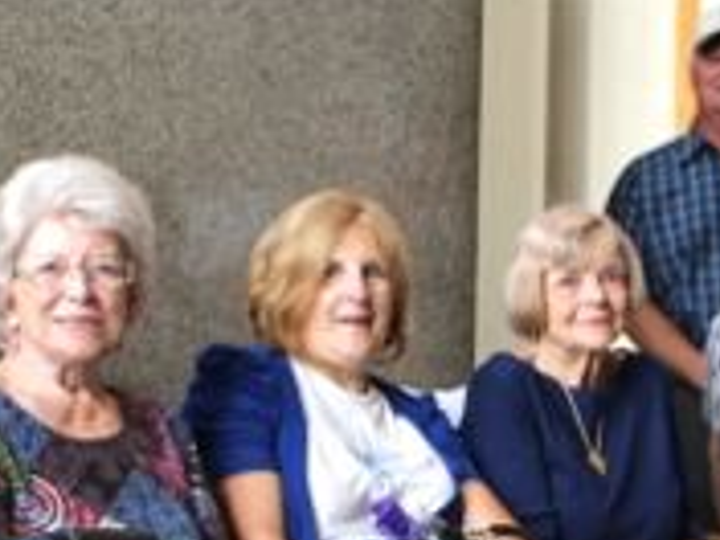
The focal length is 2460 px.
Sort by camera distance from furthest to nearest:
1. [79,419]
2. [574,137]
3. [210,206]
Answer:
1. [574,137]
2. [210,206]
3. [79,419]

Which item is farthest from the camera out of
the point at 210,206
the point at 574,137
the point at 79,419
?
the point at 574,137

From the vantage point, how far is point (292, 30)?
527 cm

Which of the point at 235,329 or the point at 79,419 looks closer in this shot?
the point at 79,419

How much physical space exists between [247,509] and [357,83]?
5.30 feet

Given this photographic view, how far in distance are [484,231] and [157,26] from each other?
1343 mm

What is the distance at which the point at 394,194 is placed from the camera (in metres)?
5.61

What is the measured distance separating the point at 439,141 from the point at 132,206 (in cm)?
188

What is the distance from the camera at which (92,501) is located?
150 inches

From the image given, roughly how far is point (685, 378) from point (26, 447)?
6.51 ft

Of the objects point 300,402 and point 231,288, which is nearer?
point 300,402

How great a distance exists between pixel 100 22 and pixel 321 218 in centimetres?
81

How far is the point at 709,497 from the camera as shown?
4.97 m

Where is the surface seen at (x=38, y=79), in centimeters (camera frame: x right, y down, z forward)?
(-61, -36, 466)

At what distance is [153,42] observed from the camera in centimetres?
491

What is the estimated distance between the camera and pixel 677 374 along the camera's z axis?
17.6 feet

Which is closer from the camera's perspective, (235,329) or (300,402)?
(300,402)

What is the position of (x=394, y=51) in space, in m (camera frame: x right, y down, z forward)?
(0.08, -0.49, 5.58)

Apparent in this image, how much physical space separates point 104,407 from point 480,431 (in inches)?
31.7

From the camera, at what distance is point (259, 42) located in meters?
5.18

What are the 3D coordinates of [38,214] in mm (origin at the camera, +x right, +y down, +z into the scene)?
(-510, -88, 3895)

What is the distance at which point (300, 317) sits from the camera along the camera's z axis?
4.26 meters

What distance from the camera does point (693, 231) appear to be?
550cm
